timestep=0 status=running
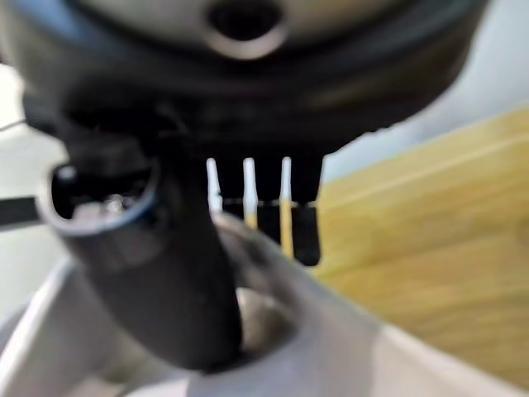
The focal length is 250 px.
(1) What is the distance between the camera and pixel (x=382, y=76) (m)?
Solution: 0.046 meters.
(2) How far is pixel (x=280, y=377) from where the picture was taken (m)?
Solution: 0.080 meters.
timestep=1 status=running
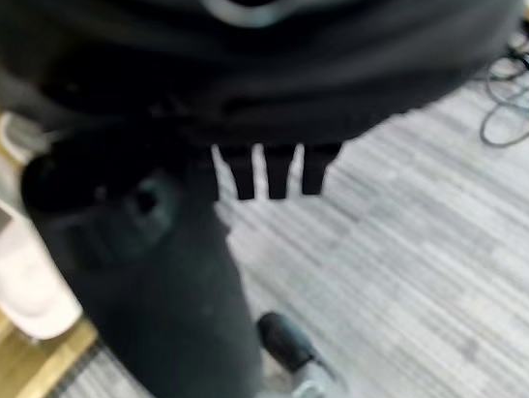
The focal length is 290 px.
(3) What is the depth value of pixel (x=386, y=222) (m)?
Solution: 0.557 meters.
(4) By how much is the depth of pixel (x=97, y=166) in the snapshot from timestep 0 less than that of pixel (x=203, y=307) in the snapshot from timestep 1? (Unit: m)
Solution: 0.037 meters.
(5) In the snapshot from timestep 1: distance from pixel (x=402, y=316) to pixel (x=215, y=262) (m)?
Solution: 0.518 meters.
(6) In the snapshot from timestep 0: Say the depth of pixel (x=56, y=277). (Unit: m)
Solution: 0.098 meters.
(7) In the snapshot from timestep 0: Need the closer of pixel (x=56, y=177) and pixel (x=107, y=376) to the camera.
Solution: Pixel (x=56, y=177).
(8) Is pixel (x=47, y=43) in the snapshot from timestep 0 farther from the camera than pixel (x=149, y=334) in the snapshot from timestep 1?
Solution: No.
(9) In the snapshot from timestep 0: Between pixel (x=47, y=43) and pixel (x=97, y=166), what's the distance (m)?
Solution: 0.023 meters.
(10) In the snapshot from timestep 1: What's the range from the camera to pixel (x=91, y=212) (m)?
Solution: 0.069 meters.
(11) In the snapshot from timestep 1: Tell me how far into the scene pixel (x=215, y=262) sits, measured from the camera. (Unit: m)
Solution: 0.090 meters.
